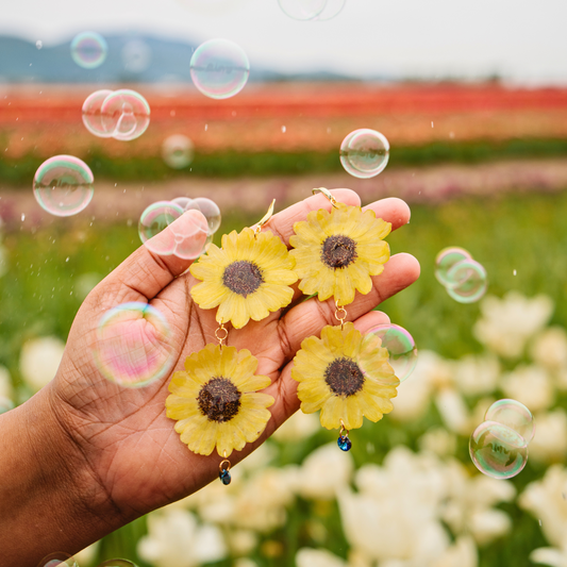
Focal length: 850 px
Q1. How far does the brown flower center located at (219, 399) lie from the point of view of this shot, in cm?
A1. 34.3 cm

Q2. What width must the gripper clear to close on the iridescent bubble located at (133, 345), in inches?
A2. 1.3 in

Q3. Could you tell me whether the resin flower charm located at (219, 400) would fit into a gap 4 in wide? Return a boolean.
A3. true

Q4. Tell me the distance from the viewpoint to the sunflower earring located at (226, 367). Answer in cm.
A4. 34.6 cm

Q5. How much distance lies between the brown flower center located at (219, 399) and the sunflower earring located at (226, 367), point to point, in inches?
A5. 0.5 in

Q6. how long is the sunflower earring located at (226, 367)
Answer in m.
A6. 0.115 m

